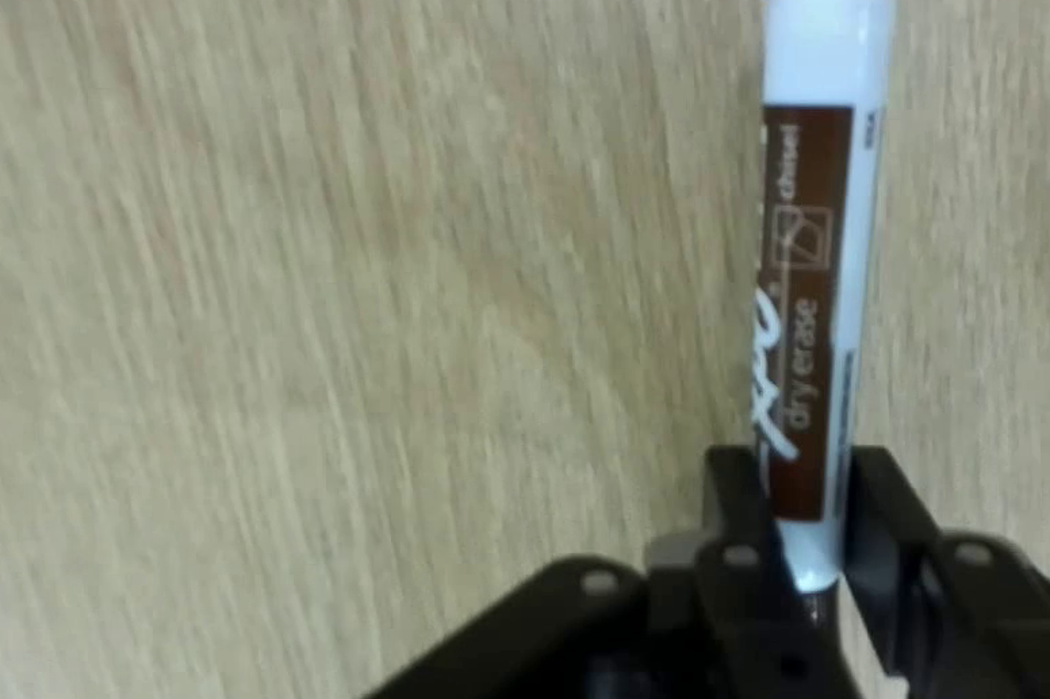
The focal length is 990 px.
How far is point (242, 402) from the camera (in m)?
0.179
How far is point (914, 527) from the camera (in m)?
0.136
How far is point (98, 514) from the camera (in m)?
0.186
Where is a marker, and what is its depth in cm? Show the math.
Pixel: (811, 254)
Edges: (756, 288), (865, 295)
Apparent size = √((865 − 756)² + (295 − 288)²) = 109 px
True size ≈ 1.6 cm
Distance from the camera = focal length × true size / apparent size = 990 × 1.6 / 109 = 14.5 cm
